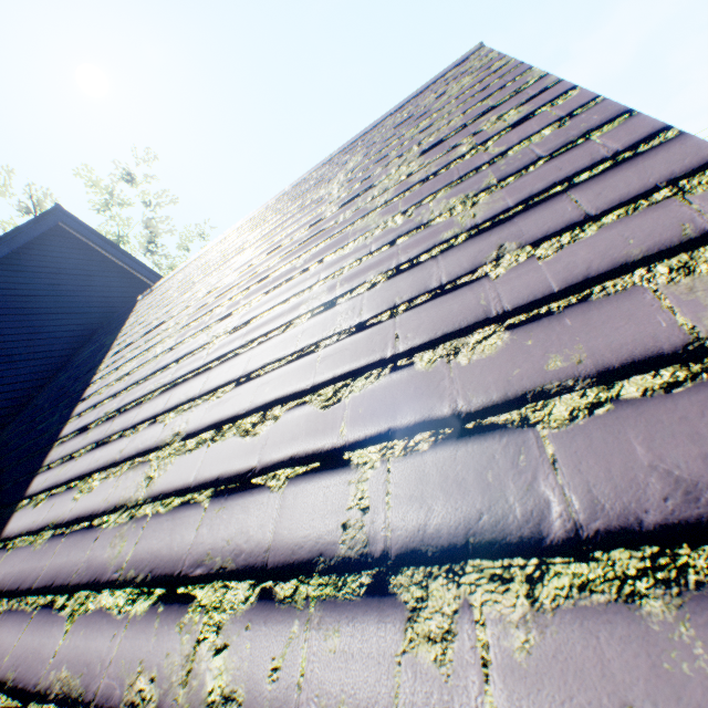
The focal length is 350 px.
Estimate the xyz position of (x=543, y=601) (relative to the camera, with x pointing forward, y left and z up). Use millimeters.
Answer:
(649, -348, -454)

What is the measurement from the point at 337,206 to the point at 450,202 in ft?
5.57

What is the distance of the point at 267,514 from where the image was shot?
3.96ft

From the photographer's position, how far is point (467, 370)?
112cm

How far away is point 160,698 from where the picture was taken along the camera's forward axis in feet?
3.19

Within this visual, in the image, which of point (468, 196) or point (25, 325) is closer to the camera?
point (468, 196)

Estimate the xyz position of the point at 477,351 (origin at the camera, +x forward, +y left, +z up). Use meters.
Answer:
(1.15, -0.40, 0.01)

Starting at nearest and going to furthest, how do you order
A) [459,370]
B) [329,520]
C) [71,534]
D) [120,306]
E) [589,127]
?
[329,520] < [459,370] < [589,127] < [71,534] < [120,306]

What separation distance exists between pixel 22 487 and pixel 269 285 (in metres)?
2.96

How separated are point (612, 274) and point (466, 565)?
908 millimetres

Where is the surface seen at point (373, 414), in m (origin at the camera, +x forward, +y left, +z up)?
(1.23, -0.07, -0.21)

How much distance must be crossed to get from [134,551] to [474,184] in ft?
8.13

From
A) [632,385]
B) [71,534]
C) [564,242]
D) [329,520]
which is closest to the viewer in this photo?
[632,385]

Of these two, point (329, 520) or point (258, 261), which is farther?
point (258, 261)

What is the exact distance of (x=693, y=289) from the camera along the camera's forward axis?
2.87 ft

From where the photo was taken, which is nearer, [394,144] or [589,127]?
[589,127]

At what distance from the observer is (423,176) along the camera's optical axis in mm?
2590

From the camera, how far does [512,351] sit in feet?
3.51

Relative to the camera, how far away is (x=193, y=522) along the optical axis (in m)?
1.42

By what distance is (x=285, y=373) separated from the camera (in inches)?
70.8

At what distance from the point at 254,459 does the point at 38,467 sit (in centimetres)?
335

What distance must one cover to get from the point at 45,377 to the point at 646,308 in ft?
35.5

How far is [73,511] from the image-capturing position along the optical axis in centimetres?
219
